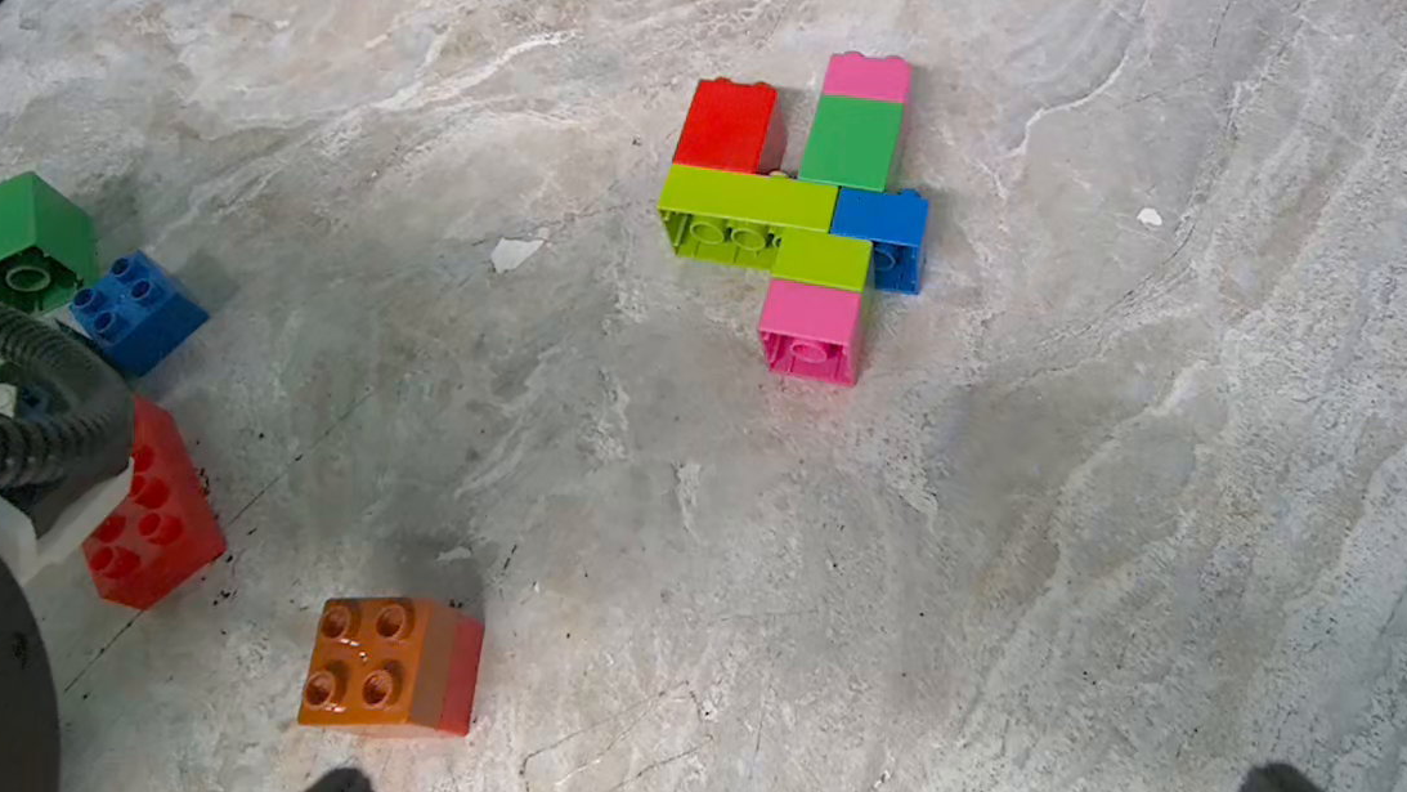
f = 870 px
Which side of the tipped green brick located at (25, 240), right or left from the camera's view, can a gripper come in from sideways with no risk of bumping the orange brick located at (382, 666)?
left
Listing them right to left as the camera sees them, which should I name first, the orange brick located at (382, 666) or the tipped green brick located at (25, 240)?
the orange brick
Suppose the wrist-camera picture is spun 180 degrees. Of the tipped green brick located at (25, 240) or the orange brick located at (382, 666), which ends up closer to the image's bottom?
the tipped green brick
